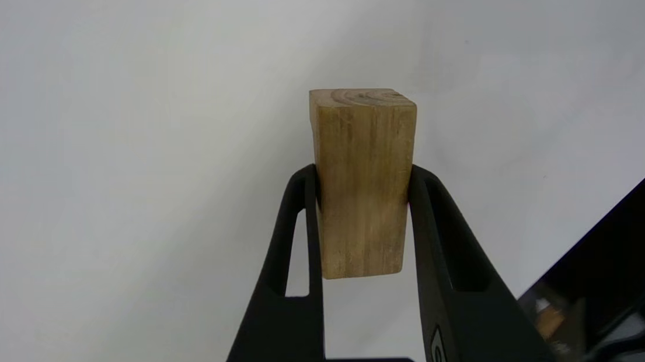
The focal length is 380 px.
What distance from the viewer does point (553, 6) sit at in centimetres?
22.8

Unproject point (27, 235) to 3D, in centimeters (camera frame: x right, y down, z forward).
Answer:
(-18.7, 3.5, 24.4)

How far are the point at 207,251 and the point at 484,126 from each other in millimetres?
204

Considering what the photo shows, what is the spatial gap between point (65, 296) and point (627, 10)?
1.362 feet

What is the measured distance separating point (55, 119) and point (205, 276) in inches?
5.18

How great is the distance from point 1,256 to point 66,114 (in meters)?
0.11

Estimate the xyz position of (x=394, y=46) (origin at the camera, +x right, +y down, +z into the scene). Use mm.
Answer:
(44, -81, 227)

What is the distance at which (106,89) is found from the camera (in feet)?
0.73

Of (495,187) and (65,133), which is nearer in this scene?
(65,133)

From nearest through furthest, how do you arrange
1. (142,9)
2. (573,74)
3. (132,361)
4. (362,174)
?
(362,174), (142,9), (573,74), (132,361)

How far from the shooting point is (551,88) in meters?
0.24

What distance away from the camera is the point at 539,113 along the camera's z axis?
0.25 metres

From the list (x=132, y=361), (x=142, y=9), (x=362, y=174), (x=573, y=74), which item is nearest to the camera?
(x=362, y=174)

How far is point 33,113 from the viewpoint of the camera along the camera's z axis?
0.730 ft

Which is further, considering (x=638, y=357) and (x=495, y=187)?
(x=638, y=357)

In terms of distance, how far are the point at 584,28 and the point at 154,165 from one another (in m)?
0.28

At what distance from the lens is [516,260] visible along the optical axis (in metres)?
0.28

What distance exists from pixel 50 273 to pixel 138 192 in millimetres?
85

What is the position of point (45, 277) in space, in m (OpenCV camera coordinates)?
(-0.183, 0.064, 0.254)

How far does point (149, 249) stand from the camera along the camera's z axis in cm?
25.4

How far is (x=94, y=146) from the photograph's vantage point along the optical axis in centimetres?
23.1

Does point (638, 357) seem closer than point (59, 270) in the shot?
No

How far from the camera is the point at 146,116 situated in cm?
22.8
